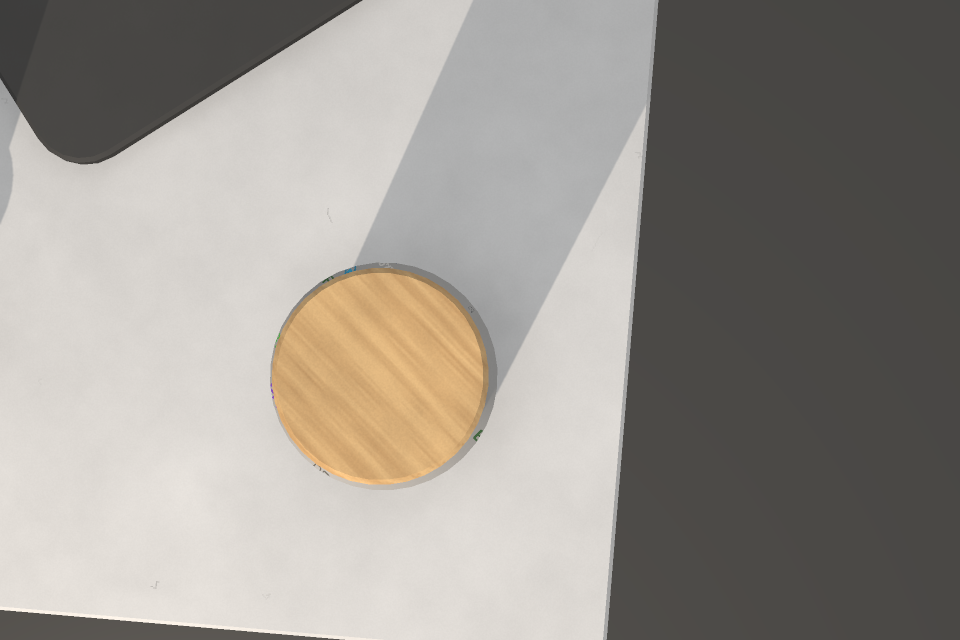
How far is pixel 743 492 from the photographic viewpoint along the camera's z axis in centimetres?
135.2

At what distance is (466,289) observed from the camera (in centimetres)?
65.7

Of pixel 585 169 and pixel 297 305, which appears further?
pixel 585 169

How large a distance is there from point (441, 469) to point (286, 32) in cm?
25.1

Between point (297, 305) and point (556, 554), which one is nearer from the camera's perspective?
point (297, 305)

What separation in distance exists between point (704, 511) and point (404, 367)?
902 millimetres

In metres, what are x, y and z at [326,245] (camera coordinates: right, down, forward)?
(-0.075, -0.036, 0.658)

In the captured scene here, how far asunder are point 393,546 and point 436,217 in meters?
0.162

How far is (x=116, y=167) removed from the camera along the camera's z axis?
0.660 meters

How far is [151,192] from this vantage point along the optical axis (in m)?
0.660

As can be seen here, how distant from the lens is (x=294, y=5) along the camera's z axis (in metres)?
0.653

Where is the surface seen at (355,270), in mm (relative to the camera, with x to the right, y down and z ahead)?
(-48, -19, 523)

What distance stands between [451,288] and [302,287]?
154 mm

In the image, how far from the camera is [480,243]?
2.160 ft

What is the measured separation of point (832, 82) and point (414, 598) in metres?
0.900

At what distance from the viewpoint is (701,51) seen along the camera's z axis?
1.370 meters

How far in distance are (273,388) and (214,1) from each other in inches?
9.44

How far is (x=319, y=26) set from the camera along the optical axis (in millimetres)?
659

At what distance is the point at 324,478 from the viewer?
65.4 cm

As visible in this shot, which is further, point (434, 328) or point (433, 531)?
point (433, 531)

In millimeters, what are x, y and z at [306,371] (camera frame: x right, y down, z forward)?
(-65, 19, 503)
